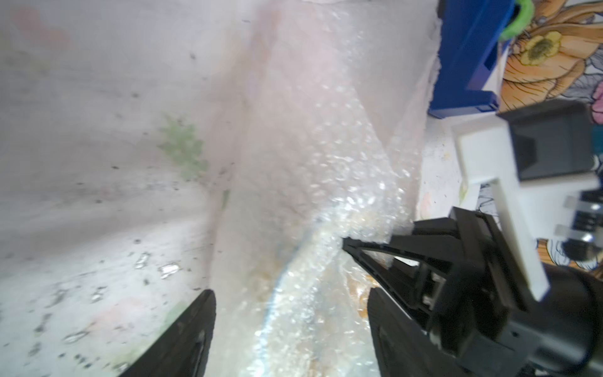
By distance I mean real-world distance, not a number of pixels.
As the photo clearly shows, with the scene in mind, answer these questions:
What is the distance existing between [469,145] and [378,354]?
0.353 feet

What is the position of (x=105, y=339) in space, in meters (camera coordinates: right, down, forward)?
(-0.101, 0.078, 0.112)

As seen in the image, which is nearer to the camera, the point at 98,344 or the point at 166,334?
the point at 166,334

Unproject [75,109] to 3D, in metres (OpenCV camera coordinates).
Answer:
(-0.093, -0.029, 0.089)

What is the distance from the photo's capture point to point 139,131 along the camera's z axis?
103mm

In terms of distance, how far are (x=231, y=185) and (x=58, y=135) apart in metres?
0.08

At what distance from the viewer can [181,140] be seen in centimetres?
11.4

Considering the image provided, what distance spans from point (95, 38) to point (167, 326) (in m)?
0.14

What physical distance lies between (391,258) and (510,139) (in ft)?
0.33

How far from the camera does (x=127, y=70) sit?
0.10 m

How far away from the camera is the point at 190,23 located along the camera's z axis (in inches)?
4.15

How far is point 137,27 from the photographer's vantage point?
9.5cm

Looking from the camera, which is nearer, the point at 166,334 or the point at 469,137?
the point at 166,334

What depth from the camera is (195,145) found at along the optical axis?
0.12 m

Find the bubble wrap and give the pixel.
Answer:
(326, 157)

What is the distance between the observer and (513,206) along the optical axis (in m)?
0.11

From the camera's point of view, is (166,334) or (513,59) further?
(513,59)

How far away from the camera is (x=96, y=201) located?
9.9 centimetres
